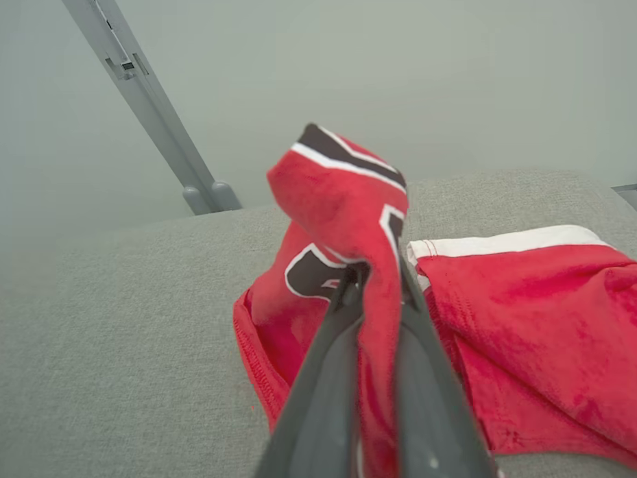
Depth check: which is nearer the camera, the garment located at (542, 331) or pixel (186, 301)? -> garment located at (542, 331)
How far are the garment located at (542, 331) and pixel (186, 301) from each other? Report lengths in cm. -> 30.0
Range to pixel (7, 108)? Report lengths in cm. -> 67.4
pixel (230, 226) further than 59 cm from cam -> No
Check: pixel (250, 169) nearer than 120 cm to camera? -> Yes
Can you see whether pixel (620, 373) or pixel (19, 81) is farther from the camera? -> pixel (19, 81)
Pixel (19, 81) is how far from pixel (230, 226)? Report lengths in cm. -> 53.7
